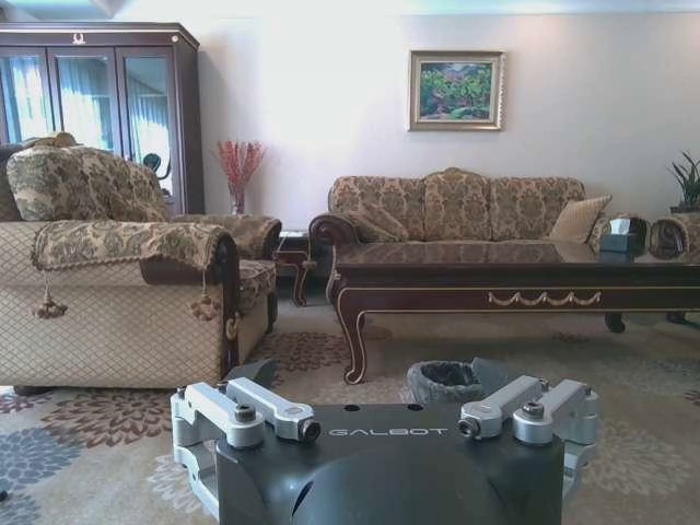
Q: Could you estimate how far pixel (148, 206) is from the camera?
A: 2.10 metres
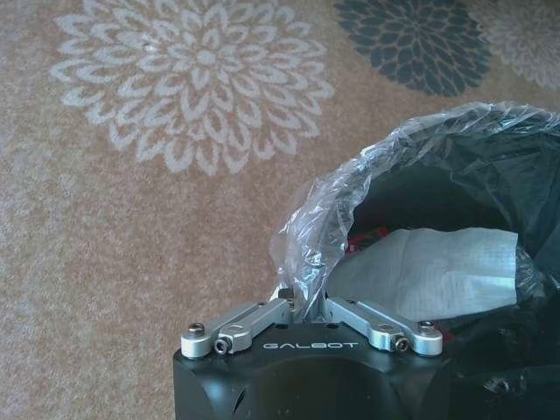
Q: Could you estimate how far pixel (281, 88) is from the camera?
A: 0.60 metres
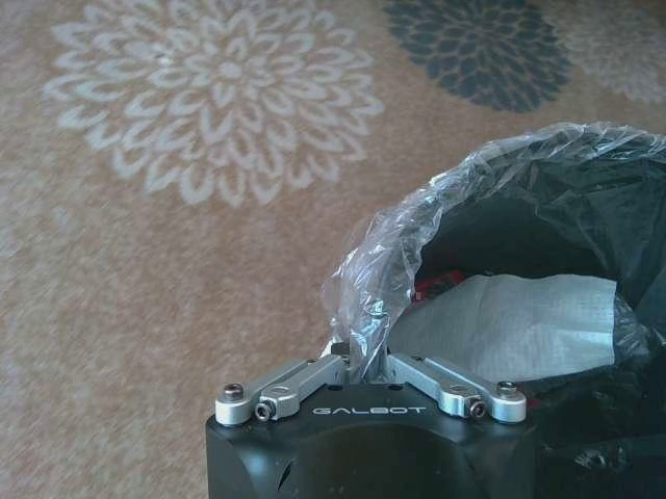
Q: Could you estimate how far pixel (28, 331) is from the camera?
A: 0.40 metres
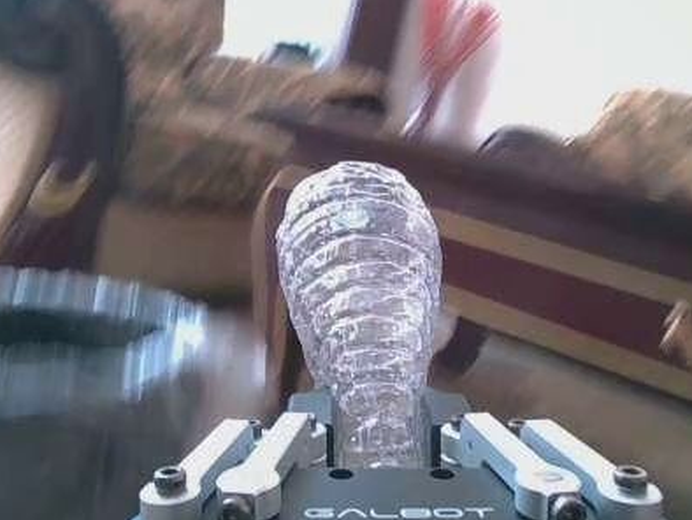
Q: Could you estimate how far pixel (302, 7) is from the camera?
A: 2.78 metres
